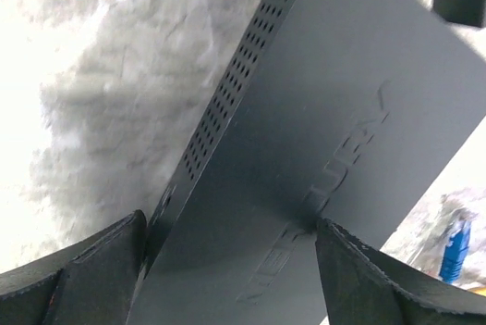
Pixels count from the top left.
Q: Left/right offset of the blue plug at [458, 245] with respect to the end effector, in mm?
A: Best guess: 132mm right.
Q: How far is the blue plug at [458, 245] in front of your fingers, counting only the direction they point, in mm?
A: Close to 26mm.
